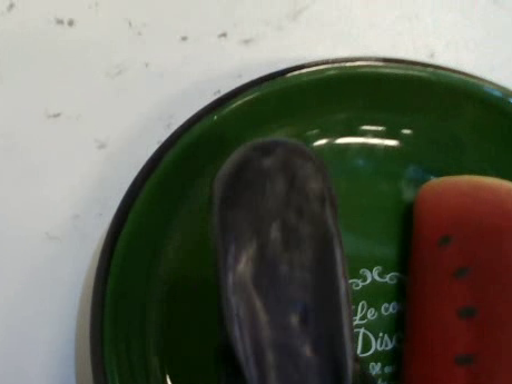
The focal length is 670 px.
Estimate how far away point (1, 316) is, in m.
0.263
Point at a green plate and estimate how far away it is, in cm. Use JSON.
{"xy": [153, 289], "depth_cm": 25.6}
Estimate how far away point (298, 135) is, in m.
0.284
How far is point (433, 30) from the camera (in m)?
0.324
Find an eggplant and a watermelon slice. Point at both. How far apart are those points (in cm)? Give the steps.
Eggplant: pixel (286, 323), depth ≈ 16.1 cm
Watermelon slice: pixel (463, 289), depth ≈ 25.1 cm
Difference across the image ≈ 8.1 cm
Depth difference = 25.1 − 16.1 = 9.0 cm
Distance = √(difference across the image² + depth difference²) = √(8.1² + 9.0²) = 12.1 cm
